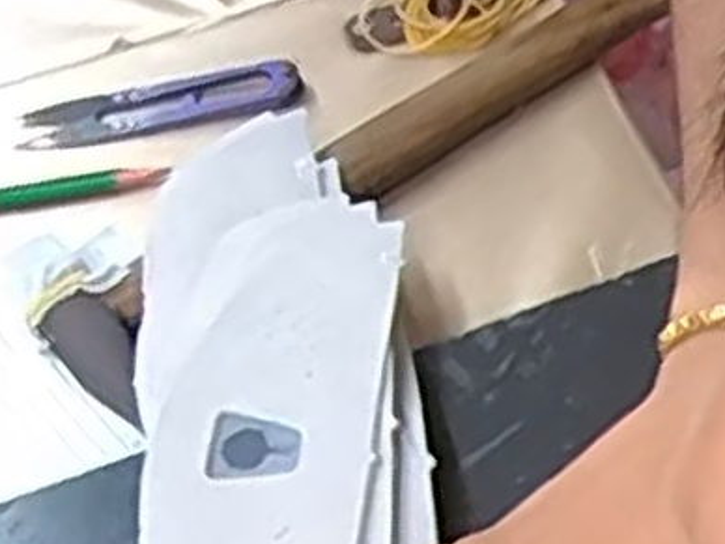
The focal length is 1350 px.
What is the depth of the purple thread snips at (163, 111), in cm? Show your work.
Edges: (24, 137), (303, 80)
Actual size: about 10.5 cm
Size in the image = sqrt((303 - 24)^2 + (137 - 80)^2) = 285 px
Depth = focal length * actual size / size in the image = 1350 * 10.5 / 285 = 49.7 cm
